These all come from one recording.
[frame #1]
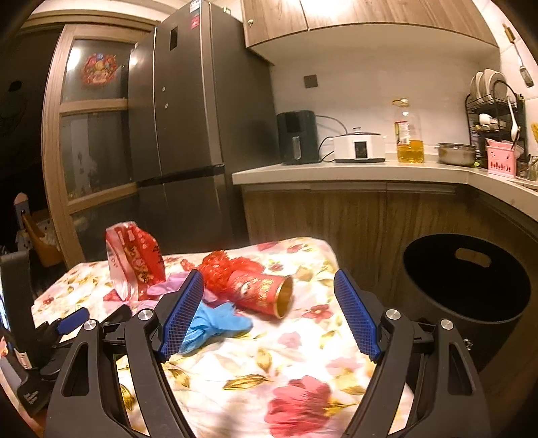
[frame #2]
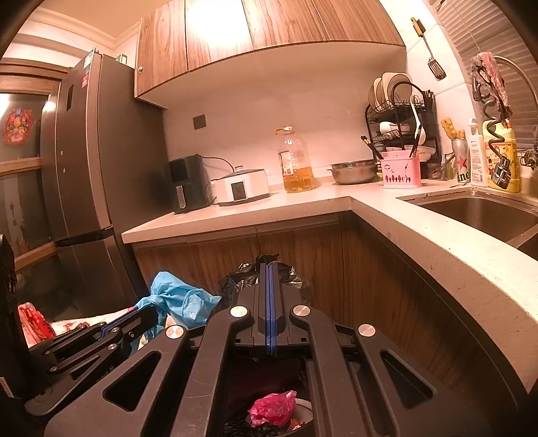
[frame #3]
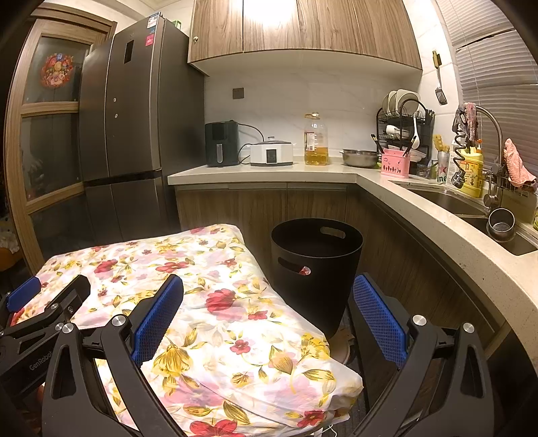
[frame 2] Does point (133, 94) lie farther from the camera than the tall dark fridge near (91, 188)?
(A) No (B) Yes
B
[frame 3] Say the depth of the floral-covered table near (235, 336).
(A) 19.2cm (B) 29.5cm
B
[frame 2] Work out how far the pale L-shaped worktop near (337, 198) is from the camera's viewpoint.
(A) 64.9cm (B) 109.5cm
A
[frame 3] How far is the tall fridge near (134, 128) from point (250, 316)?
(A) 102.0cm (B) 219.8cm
A
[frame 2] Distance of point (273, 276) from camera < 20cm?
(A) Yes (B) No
A
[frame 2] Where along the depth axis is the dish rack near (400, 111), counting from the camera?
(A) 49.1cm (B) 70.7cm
B
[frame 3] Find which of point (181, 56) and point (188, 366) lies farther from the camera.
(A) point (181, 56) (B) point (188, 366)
A
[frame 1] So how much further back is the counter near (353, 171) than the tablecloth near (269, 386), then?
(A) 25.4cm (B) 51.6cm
B
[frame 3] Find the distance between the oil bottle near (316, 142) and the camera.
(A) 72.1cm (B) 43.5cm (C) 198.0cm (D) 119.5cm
D
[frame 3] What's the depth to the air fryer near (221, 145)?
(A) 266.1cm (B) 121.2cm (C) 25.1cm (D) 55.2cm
B
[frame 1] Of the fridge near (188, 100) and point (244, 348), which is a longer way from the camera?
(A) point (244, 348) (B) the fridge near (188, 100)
B
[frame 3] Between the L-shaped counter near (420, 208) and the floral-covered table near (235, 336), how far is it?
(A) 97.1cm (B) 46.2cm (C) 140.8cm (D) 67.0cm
B
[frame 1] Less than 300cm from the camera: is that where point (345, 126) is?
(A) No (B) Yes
B
